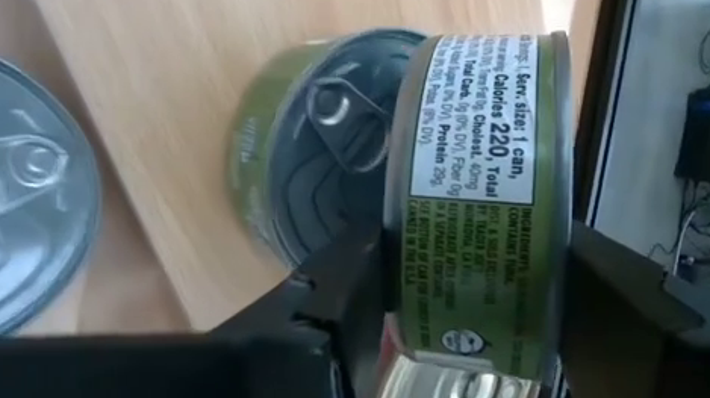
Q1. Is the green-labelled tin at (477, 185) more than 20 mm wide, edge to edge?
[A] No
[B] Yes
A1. B

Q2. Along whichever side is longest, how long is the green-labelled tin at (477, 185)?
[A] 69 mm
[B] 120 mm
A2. A

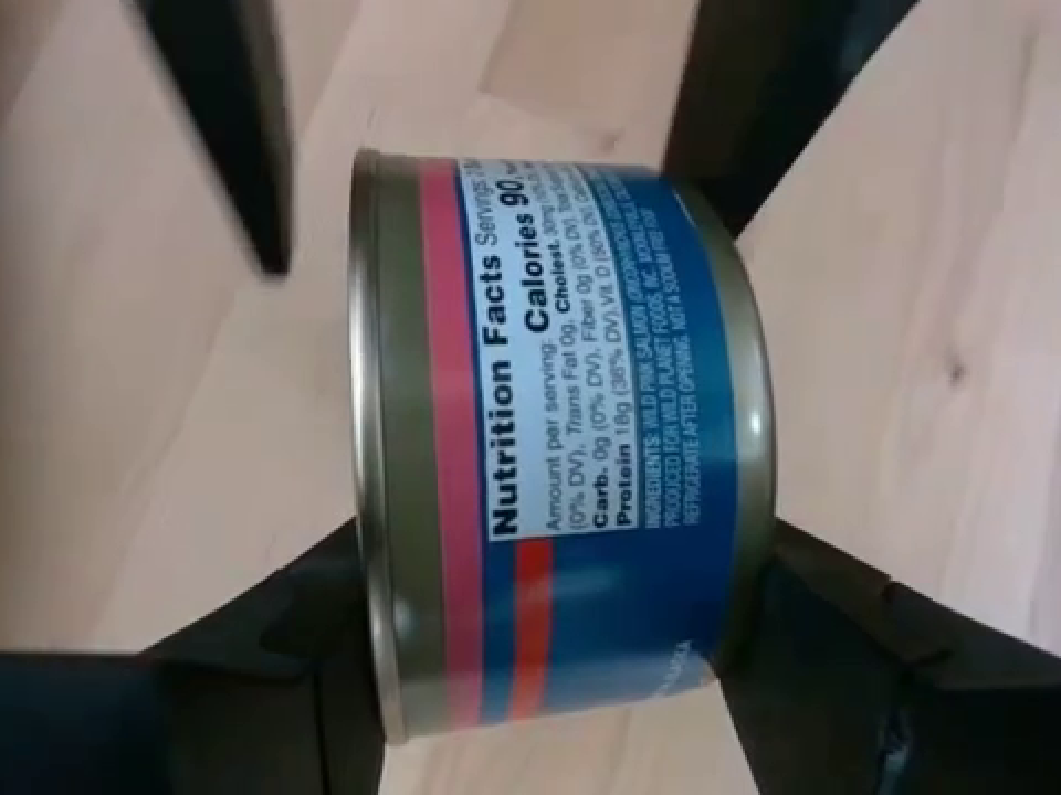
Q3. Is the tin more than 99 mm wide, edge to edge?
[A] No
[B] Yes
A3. A

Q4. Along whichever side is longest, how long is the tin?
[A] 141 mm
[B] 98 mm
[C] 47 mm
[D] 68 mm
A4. D

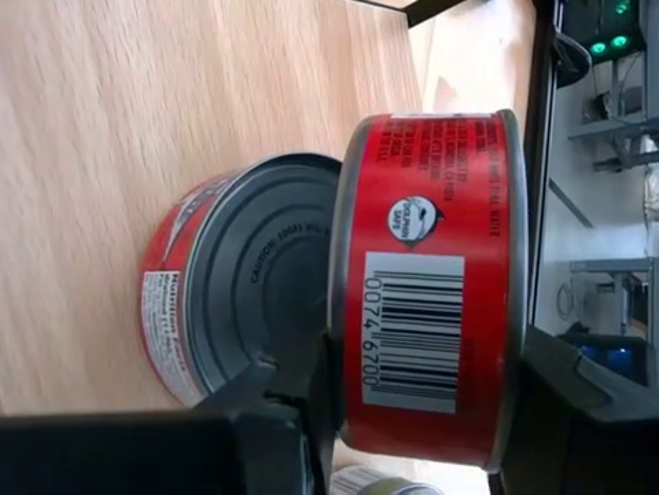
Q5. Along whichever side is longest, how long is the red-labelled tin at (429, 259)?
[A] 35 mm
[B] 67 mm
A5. B

